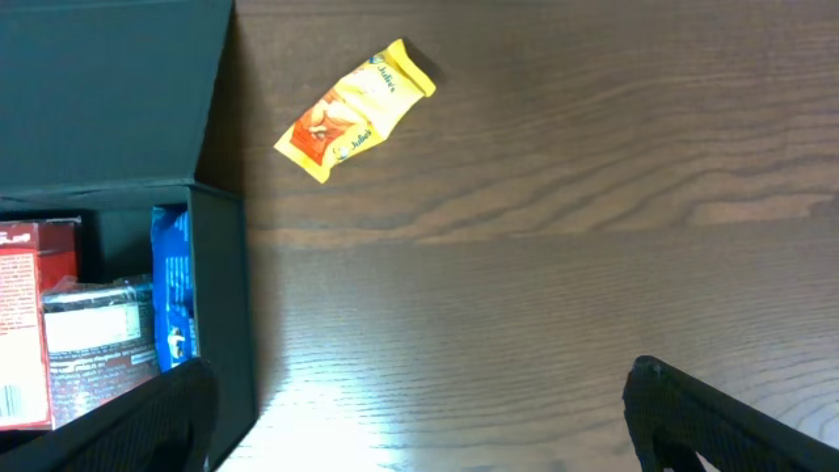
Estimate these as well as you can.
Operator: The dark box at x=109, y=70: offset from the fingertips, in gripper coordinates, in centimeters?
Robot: left: 22.7, up: 5.2 and forward: 25.8
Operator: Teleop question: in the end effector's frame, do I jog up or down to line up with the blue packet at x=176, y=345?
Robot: down
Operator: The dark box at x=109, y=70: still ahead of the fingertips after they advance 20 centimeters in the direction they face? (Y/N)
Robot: Y
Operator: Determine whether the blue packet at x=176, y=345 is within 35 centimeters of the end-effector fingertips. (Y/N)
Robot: Y
